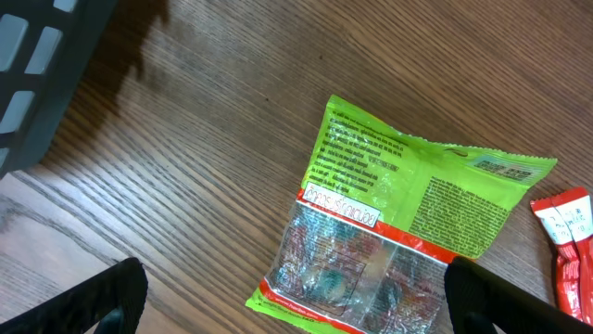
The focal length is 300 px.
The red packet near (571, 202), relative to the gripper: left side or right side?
right
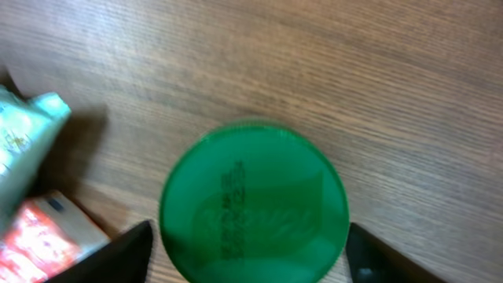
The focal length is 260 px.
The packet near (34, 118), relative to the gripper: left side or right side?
left
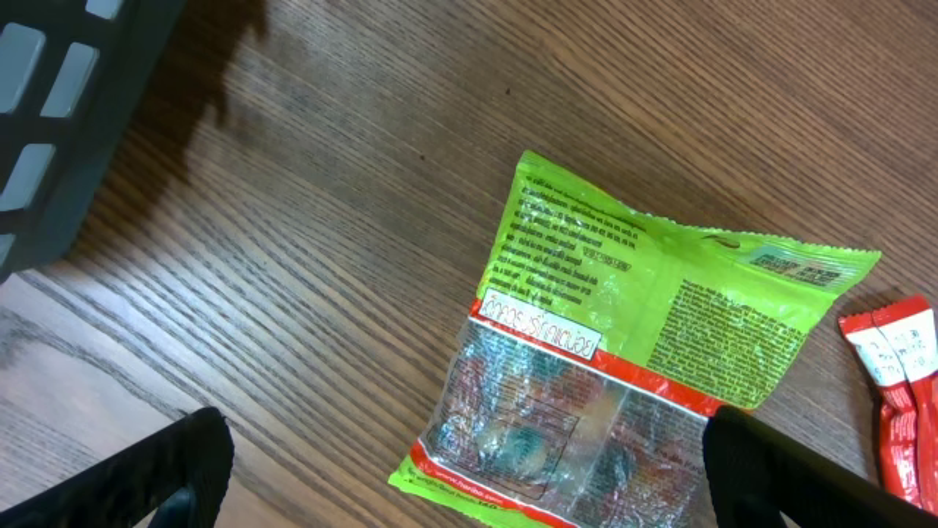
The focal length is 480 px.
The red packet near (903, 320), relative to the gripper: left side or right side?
right
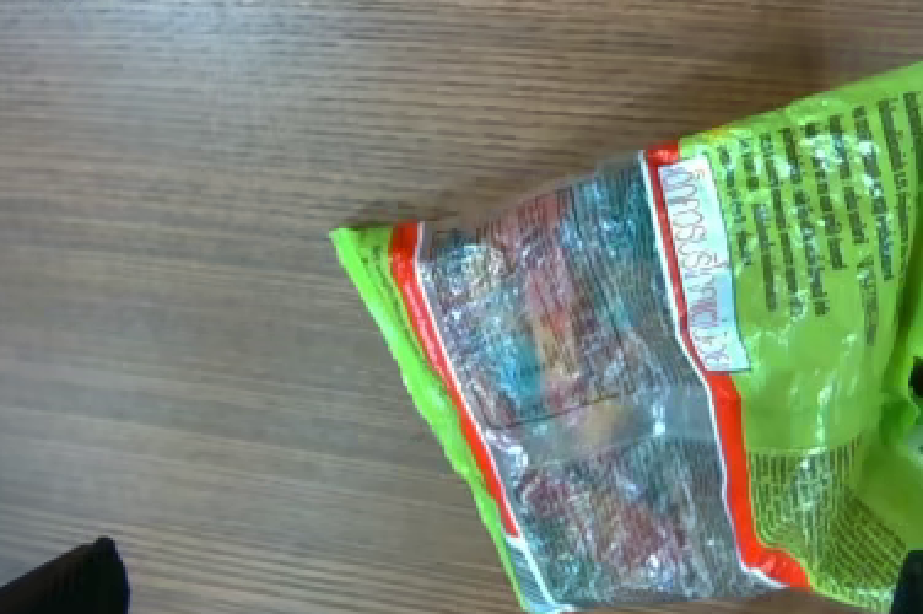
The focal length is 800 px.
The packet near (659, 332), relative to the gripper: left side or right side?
right
